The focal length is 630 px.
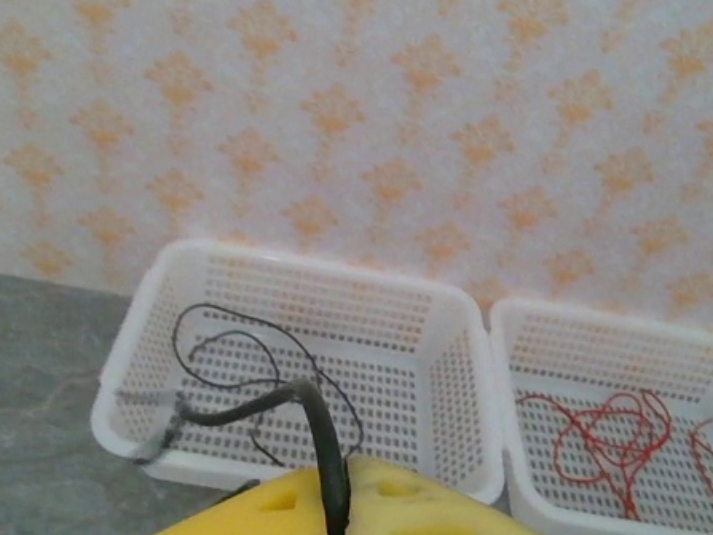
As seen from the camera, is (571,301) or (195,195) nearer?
(195,195)

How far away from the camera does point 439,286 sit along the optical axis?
0.699m

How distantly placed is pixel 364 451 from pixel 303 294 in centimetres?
18.1

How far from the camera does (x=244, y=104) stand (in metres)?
0.573

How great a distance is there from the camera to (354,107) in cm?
57.2

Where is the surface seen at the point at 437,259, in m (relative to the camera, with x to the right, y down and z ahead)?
(0.088, -0.009, 0.687)

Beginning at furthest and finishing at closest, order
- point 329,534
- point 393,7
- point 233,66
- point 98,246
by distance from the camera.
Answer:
point 98,246
point 233,66
point 393,7
point 329,534

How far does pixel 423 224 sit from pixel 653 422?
37.2 centimetres

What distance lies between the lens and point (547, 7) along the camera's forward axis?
1.662 feet

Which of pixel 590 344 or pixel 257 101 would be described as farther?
pixel 590 344

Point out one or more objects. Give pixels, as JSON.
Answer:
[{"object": "thin black wire", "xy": [254, 408]}]

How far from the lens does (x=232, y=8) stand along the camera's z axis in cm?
51.6

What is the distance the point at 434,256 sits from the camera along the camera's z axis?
2.248 ft

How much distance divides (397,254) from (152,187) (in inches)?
10.54

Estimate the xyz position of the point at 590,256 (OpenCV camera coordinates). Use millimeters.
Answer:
(251, -12, 677)

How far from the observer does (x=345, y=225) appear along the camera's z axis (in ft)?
2.169

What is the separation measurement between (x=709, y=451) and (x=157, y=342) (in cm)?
63.1

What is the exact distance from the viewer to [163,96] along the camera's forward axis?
1.871ft
